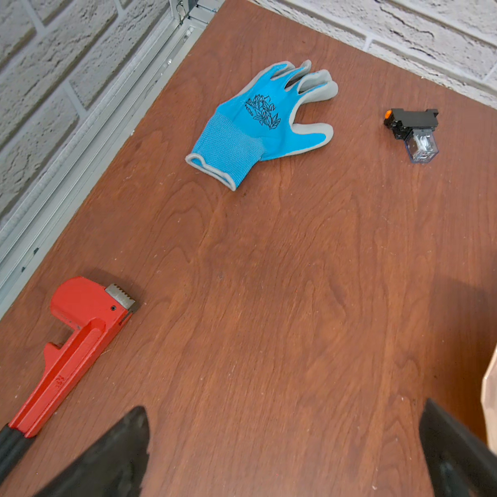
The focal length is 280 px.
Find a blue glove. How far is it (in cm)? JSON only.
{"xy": [249, 133], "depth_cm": 33.1}
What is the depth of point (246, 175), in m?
0.308
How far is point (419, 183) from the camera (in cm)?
36.9
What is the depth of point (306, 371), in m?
0.265
